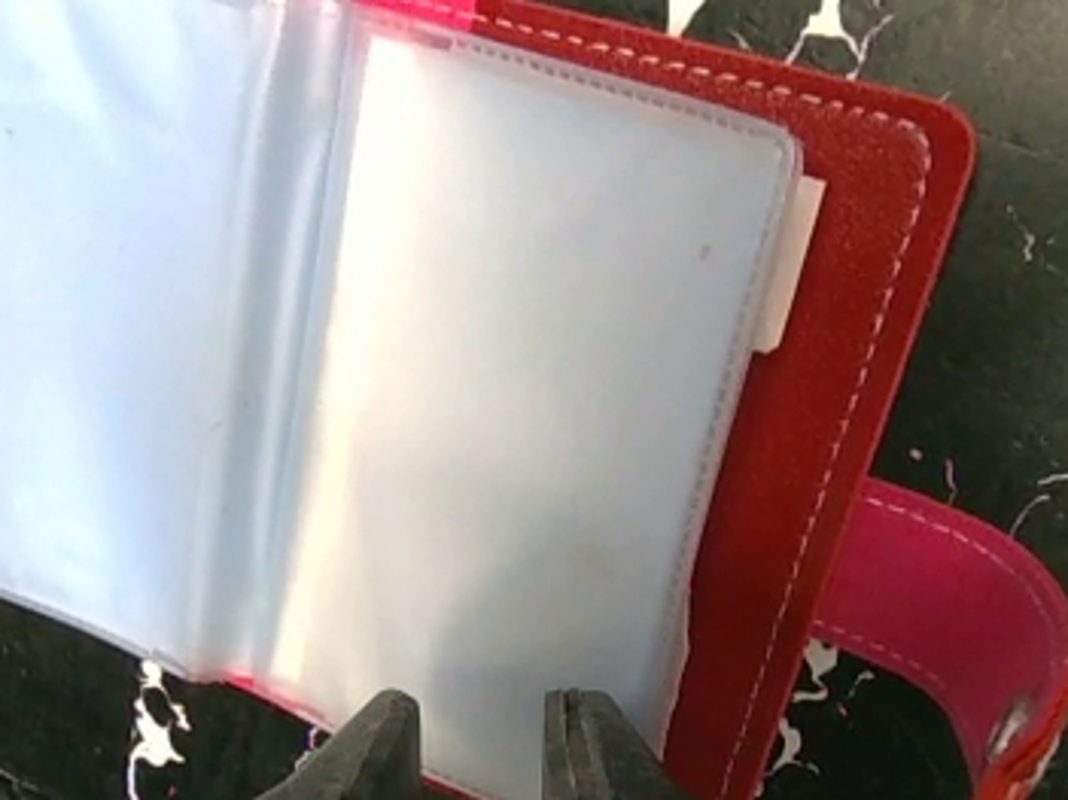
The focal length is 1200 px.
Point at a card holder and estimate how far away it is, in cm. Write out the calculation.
Location: (308, 354)
Edges: (185, 674), (348, 0)
Size in the image = √((348 - 185)² + (674 - 0)²) = 693 px
Actual size ≈ 9.4 cm
Depth = focal length × actual size / size in the image = 1200 × 9.4 / 693 = 16.3 cm
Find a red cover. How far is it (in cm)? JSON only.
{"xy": [938, 597], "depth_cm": 13.4}
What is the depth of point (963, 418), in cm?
13.5
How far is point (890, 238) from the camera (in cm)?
12.5
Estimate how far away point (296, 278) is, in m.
0.152
